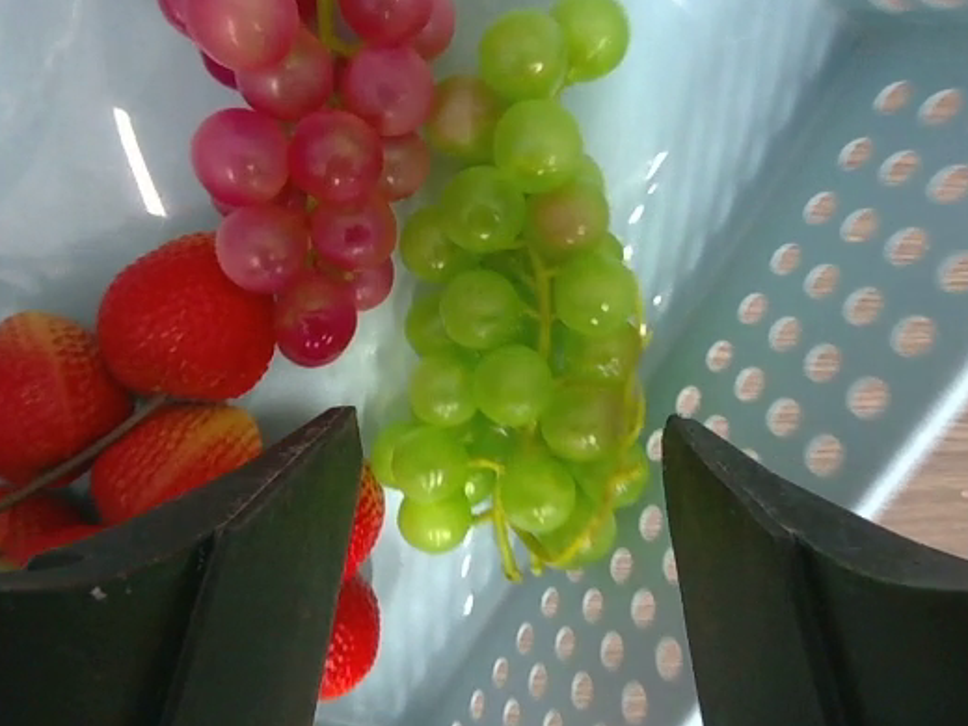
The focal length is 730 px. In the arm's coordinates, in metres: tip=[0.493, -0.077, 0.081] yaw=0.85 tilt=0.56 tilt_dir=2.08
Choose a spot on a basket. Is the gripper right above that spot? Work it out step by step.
Basket: pixel (844, 133)
Spot straight below the gripper: (497, 396)
Offset right in the picture ≈ 0.091 m
Offset up in the picture ≈ 0.054 m
Picture right, in the arm's axes = (cos(yaw), sin(yaw)) = (cos(0.85), sin(0.85)) = (0.660, 0.751)
Picture up, in the arm's axes = (-sin(yaw), cos(yaw)) = (-0.751, 0.660)
Move = offset right × picture right + offset up × picture up = 0.091 × (0.660, 0.751) + 0.054 × (-0.751, 0.660) = (0.020, 0.104) m
New position = tip + move = (0.493, -0.077) + (0.020, 0.104) = (0.513, 0.027) m
Length of the move = √(0.020² + 0.104²) = 0.106 m
Lined up (within 0.02 m)? 0.106 ≥ 0.02, so no
